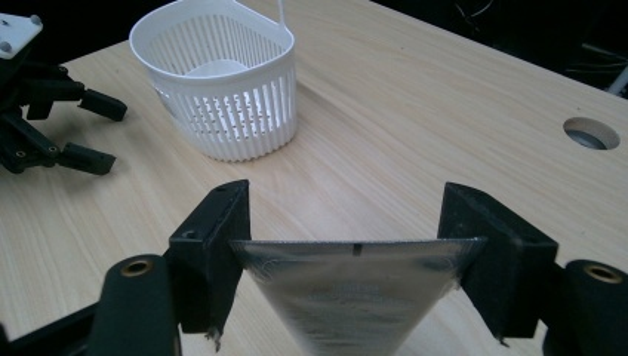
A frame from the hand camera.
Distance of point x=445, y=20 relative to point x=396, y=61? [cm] Approximately 105.2 cm.
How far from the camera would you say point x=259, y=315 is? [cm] Approximately 22.7 cm.
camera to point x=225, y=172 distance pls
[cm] Approximately 31.3 cm.
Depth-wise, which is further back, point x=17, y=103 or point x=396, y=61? Point x=396, y=61.
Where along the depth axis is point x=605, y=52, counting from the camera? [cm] Approximately 146.8 cm.
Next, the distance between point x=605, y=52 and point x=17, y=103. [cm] Approximately 205.4 cm.
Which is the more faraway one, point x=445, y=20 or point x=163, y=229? Point x=445, y=20.
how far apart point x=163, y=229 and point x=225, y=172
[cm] Approximately 7.5 cm.
